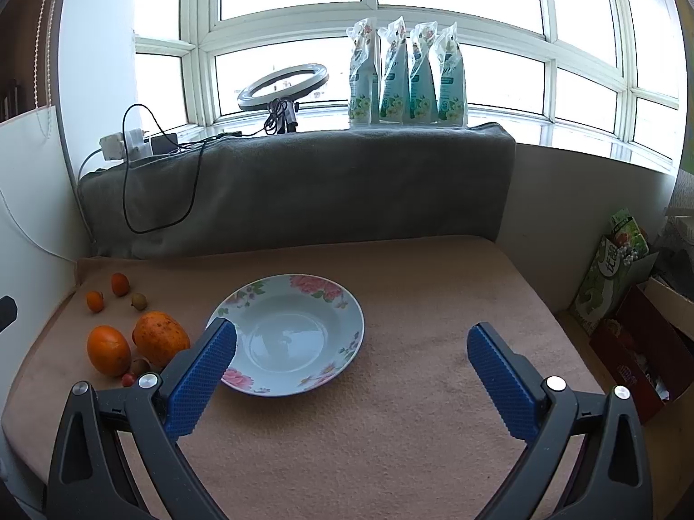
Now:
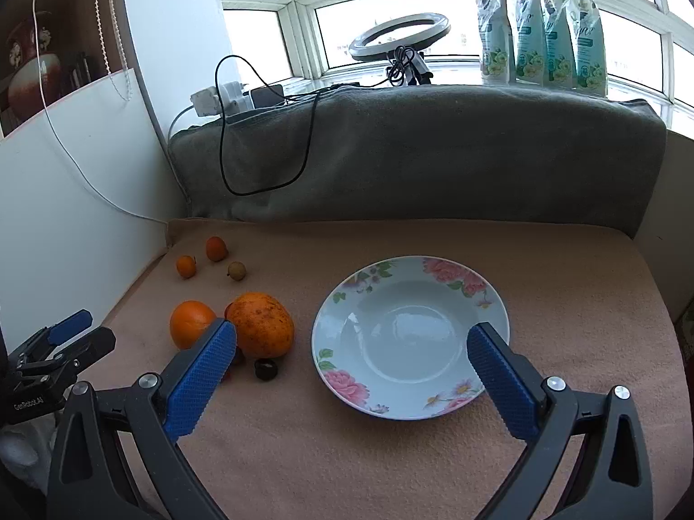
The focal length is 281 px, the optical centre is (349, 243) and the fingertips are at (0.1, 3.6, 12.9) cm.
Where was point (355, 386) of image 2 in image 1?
[241, 377]
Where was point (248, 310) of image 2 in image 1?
[150, 323]
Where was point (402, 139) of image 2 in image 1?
[269, 180]
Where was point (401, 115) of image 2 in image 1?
[269, 160]
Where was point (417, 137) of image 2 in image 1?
[281, 177]
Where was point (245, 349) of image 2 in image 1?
[149, 356]
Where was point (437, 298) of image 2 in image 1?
[304, 305]
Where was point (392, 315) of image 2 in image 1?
[268, 322]
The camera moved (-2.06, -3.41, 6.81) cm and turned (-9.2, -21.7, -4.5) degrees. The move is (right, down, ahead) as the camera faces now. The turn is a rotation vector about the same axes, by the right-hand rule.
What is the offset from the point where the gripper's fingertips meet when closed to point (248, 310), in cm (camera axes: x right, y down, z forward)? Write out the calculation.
In image 1: (150, 323)
Lens distortion: too large to triangulate
Depth by eye ≈ 25.1 cm
Right of the camera ≈ -9.7 cm
Down from the camera ≈ 6.4 cm
Offset = (right, down, depth) - fingertips = (-9.7, 6.4, 25.1) - (0.1, 3.6, 12.9) = (-9.8, 2.8, 12.2) cm
Would closing now pinch that exact spot? no
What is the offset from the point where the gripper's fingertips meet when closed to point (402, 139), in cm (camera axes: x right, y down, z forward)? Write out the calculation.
In image 1: (269, 180)
Lens distortion: too large to triangulate
Depth by eye ≈ 30.6 cm
Right of the camera ≈ 6.1 cm
Down from the camera ≈ -12.0 cm
Offset = (right, down, depth) - fingertips = (6.1, -12.0, 30.6) - (0.1, 3.6, 12.9) = (6.0, -15.6, 17.7) cm
Would closing now pinch that exact spot? no
